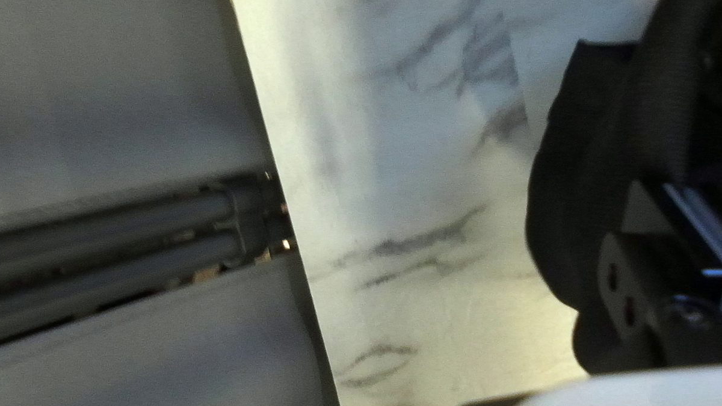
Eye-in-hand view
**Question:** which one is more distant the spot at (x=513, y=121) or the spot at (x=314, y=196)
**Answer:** The spot at (x=314, y=196) is further away.

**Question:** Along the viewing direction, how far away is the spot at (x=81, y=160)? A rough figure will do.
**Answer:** Depth: 32 centimeters.

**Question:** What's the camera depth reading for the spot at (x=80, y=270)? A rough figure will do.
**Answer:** Depth: 31 centimeters.

